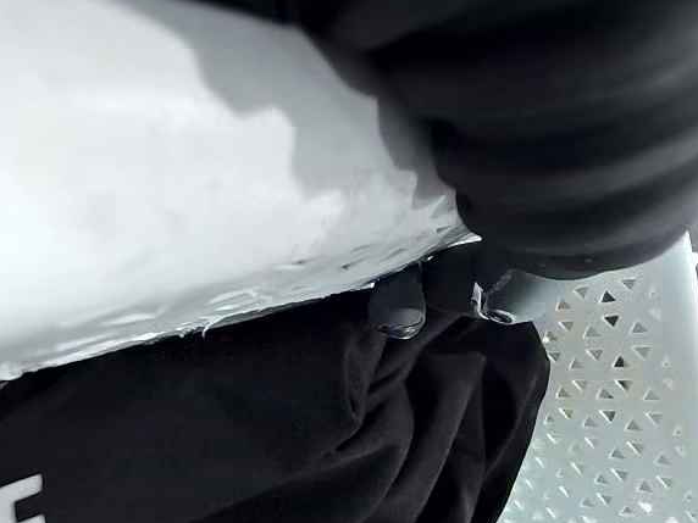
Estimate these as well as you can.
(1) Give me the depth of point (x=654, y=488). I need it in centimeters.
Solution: 14.1cm
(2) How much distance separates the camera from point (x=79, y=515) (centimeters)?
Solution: 6.9cm
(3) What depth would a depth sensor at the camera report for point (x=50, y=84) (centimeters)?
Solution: 3.6cm
